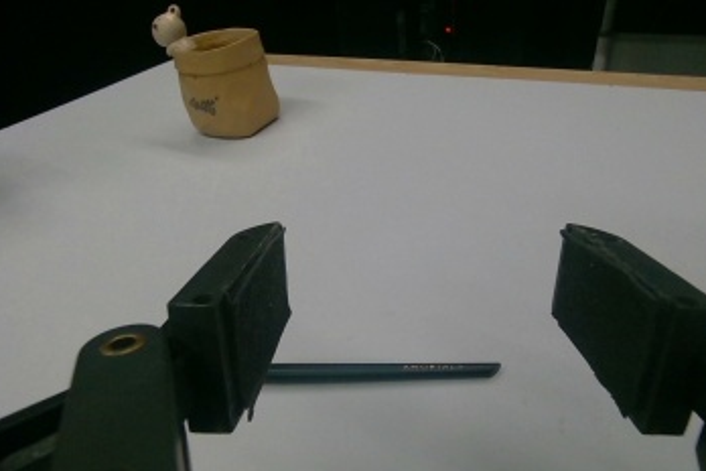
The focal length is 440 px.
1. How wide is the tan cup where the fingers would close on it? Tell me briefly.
It's about 8 cm across.
